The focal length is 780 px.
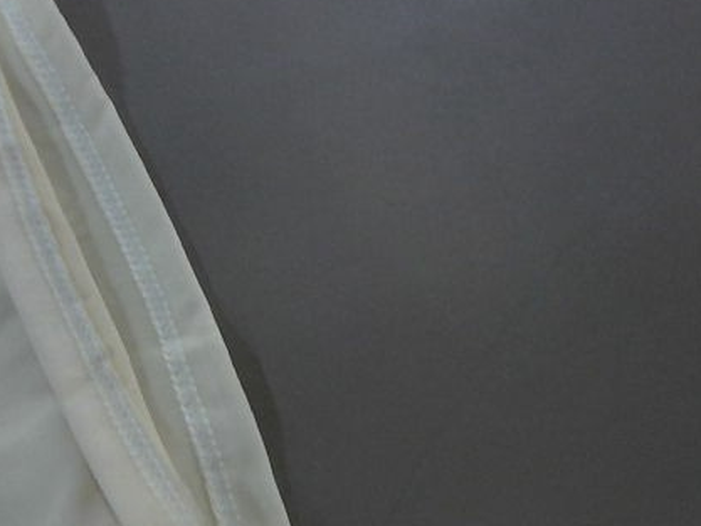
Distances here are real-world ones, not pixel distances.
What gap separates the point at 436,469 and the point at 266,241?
8.9cm

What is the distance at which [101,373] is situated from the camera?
0.244m

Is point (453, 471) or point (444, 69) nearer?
point (453, 471)

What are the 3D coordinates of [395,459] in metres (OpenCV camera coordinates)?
(0.014, 0.060, 0.235)

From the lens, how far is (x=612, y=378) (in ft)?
0.771

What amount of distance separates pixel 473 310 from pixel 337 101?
0.267ft

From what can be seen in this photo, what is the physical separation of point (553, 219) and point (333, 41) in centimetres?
9.3

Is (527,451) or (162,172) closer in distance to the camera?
(527,451)

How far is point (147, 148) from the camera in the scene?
258 millimetres

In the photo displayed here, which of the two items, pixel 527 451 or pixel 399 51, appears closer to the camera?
pixel 527 451

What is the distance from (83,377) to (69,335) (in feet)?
0.047

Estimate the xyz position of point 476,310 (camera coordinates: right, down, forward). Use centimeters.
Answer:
(3.9, 1.5, 24.2)

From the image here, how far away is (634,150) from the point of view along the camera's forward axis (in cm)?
24.7

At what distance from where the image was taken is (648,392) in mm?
233

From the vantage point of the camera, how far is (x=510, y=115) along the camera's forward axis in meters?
0.252

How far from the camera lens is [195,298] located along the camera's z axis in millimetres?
248

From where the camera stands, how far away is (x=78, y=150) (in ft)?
0.834

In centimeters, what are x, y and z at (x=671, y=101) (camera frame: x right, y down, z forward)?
(10.2, -5.1, 24.9)

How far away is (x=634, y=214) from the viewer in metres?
0.243

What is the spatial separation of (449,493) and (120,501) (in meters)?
0.101

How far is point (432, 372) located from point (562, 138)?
0.279 ft
